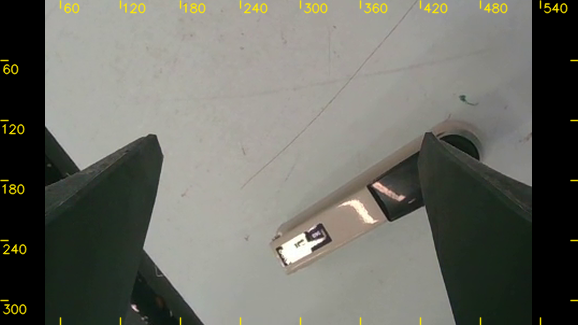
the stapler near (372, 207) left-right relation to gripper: right
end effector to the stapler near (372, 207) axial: 3.8 centimeters
